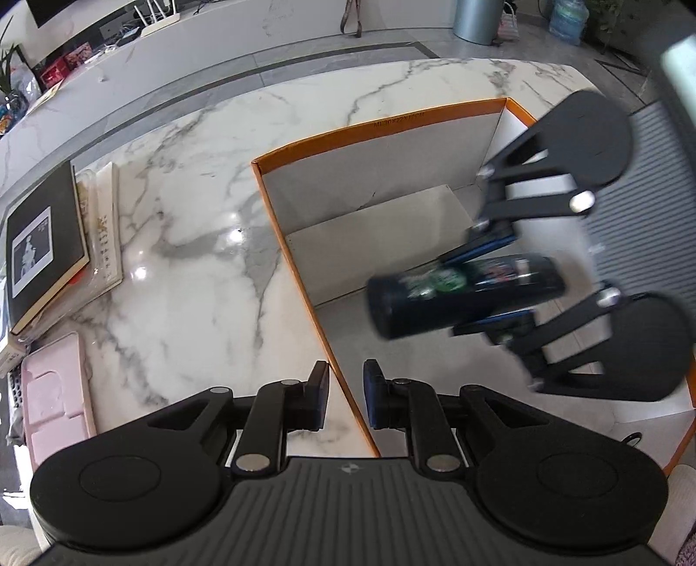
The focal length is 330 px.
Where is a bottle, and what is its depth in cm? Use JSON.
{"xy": [407, 303], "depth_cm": 16.0}
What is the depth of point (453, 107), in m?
0.205
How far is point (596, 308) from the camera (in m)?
0.102
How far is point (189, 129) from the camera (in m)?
0.373
